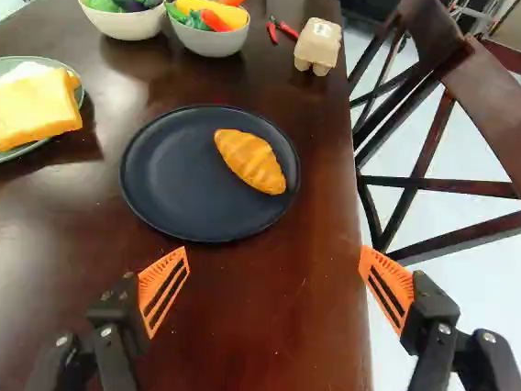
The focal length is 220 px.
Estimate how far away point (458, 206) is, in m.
1.399
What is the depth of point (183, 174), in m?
0.321
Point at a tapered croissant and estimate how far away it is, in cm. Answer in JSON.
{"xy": [251, 161], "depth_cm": 30.6}
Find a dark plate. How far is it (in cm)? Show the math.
Location: (178, 177)
Endpoints: (119, 174), (300, 174)
Apparent size = 300 - 119 = 181 px
True size: about 25.5 cm
Distance from the camera = focal length * true size / apparent size = 220 * 25.5 / 181 = 31.0 cm
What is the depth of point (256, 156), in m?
0.307
